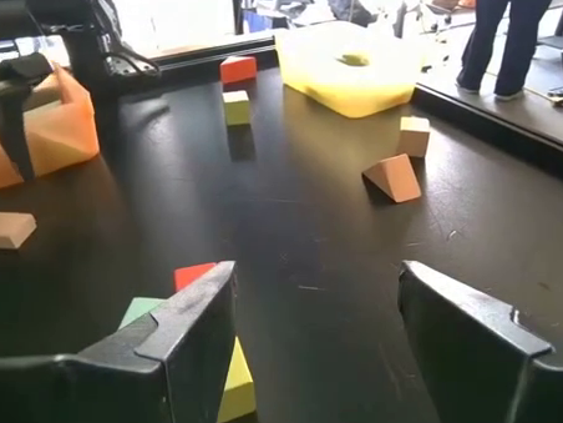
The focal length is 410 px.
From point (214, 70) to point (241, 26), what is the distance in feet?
7.229

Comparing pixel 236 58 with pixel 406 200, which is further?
pixel 236 58

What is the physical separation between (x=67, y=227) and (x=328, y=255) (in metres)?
0.225

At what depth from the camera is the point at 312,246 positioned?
327mm

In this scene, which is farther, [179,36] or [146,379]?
[179,36]

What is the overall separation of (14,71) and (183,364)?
0.353 metres

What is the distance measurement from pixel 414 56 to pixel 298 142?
0.198m

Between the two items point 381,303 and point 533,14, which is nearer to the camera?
point 381,303

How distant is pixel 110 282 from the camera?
0.301 metres

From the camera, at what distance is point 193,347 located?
0.070 meters

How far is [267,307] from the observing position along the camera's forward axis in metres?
0.280

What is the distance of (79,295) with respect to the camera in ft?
0.958

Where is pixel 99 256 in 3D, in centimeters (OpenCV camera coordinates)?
(-14.5, 3.6, 32.4)

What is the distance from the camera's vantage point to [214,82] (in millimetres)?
624

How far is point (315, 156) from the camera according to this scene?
1.442ft

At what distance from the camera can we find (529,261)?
0.308 meters

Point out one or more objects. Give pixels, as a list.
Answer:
- red block (187, 275)

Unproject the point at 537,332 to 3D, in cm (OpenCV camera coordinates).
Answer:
(4.2, 2.0, 6.6)
